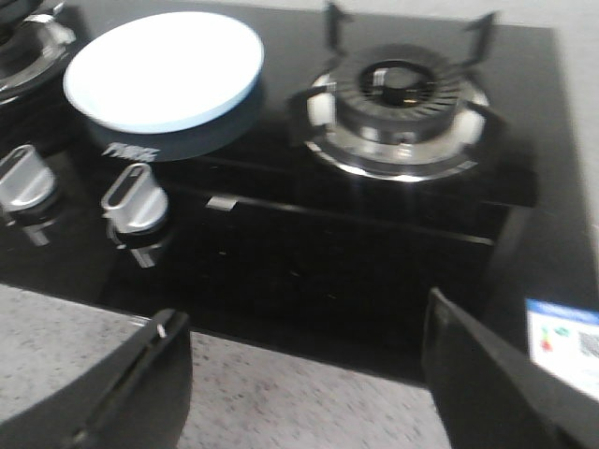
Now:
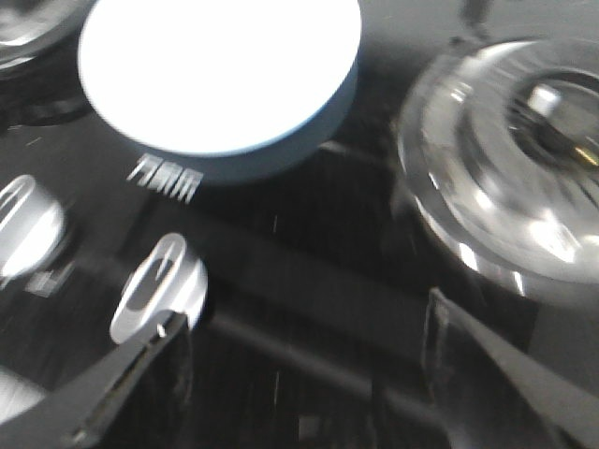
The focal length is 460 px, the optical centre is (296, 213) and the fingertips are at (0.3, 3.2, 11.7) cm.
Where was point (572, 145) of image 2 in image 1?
[402, 99]
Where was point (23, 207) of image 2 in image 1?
[25, 164]
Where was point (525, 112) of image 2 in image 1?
[372, 90]
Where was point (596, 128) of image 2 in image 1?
[413, 83]
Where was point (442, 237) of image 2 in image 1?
[329, 160]
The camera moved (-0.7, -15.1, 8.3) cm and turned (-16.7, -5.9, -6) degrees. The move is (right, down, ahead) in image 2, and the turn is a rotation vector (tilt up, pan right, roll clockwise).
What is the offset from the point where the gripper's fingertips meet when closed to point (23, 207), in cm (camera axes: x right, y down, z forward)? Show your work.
Match in image 1: (25, 164)
Lens distortion: small
Without the rotation = (25, 164) rotated by (16.7, 5.9, 6) degrees = (80, -1)
Shift in y = -1 − 207 = -208 px
Pixels from centre = -1 − 213 = -214 px
Depth = (focal length × move down − pixels from centre × move ahead) ÷ shift = (460 × (-15.1) − (-214) × 8.3) ÷ (-208) = (-6946 − (-1776.2)) ÷ (-208) = -5169.8 ÷ (-208) = 24.9 cm
Right of the camera ≈ -14.6 cm
Down from the camera ≈ -0.3 cm
Offset = (right, down, depth) − fingertips = (-14.6, -0.3, 24.9) − (0.3, 3.2, 11.7) = (-14.9, -3.5, 13.2) cm
Would closing now pinch that exact spot? no
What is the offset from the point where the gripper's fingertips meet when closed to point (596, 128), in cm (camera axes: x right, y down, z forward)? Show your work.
Match in image 1: (413, 83)
Lens distortion: small
Without the rotation = (413, 83) rotated by (16.7, 5.9, 6) degrees = (509, -69)
Shift in y = -69 − 128 = -197 px
Pixels from centre = -69 − 213 = -282 px
Depth = (focal length × move down − pixels from centre × move ahead) ÷ shift = (460 × (-15.1) − (-282) × 8.3) ÷ (-197) = (-6946 − (-2340.6)) ÷ (-197) = -4605.4 ÷ (-197) = 23.4 cm
Right of the camera ≈ 15.1 cm
Down from the camera ≈ -4.3 cm
Offset = (right, down, depth) − fingertips = (15.1, -4.3, 23.4) − (0.3, 3.2, 11.7) = (14.8, -7.5, 11.7) cm
Would closing now pinch that exact spot? no
